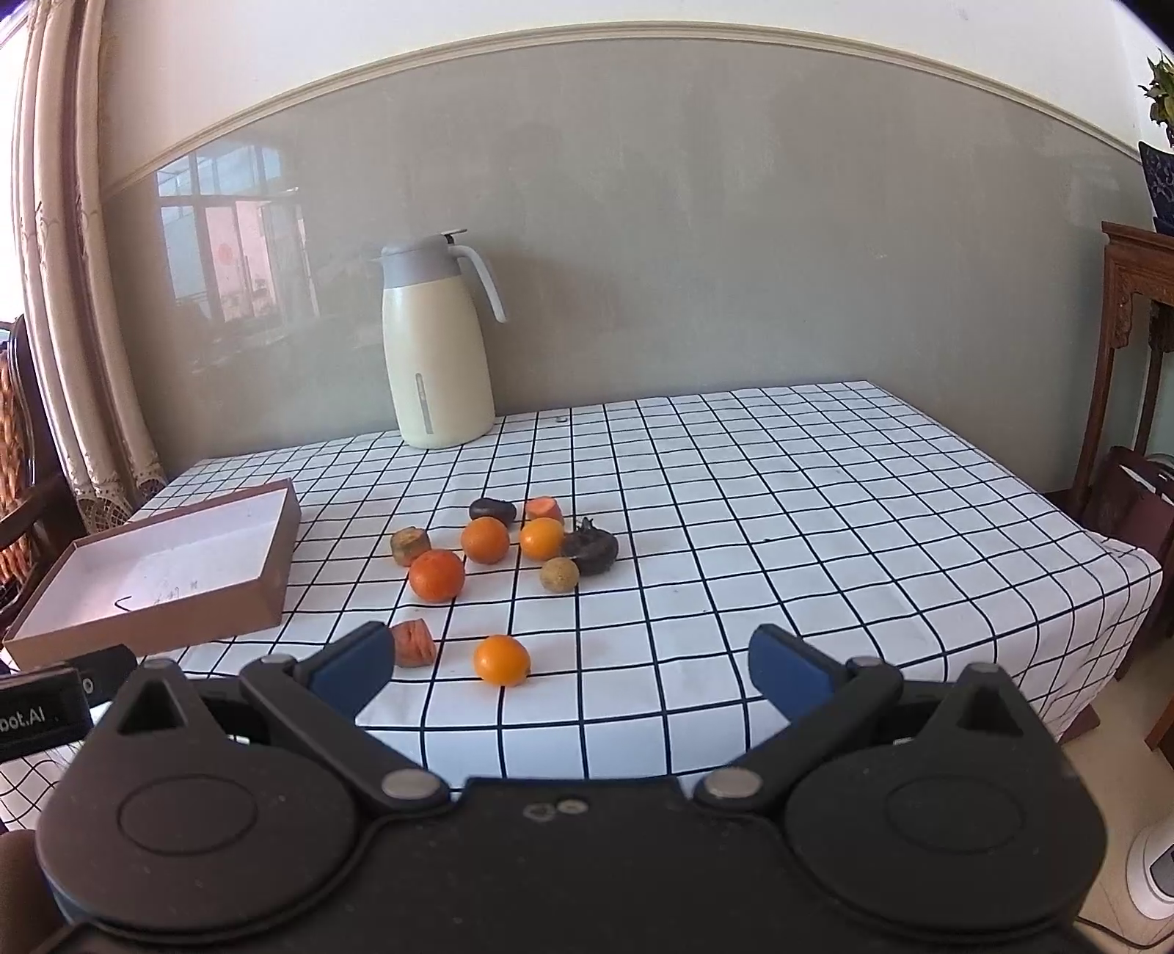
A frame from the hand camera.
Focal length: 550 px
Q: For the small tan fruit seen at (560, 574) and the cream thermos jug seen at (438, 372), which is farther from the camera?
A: cream thermos jug
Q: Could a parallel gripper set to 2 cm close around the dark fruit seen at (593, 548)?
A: no
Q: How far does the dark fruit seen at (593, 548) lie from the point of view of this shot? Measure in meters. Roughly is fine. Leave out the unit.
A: 0.41
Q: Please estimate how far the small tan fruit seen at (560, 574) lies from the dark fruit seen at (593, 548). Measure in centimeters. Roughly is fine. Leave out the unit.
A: 4
